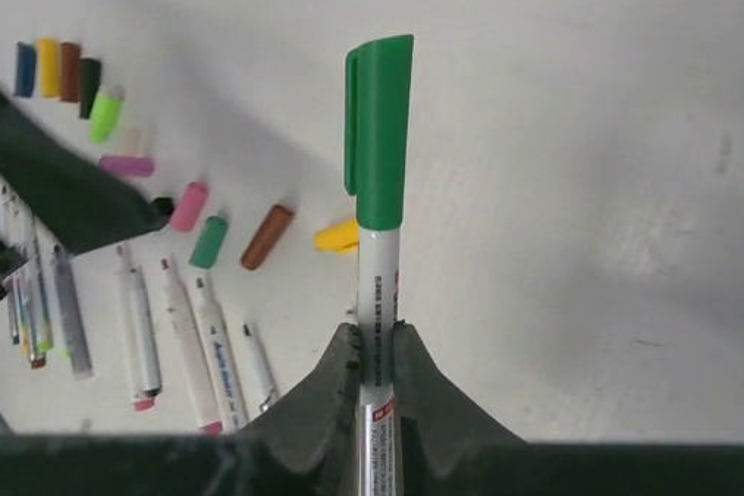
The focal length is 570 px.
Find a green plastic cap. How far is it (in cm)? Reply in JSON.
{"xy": [377, 65], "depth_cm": 11.7}
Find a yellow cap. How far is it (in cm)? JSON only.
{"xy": [339, 238], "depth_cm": 26.9}
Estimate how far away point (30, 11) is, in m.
0.450
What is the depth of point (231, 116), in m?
0.321
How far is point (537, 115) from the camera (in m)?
0.221
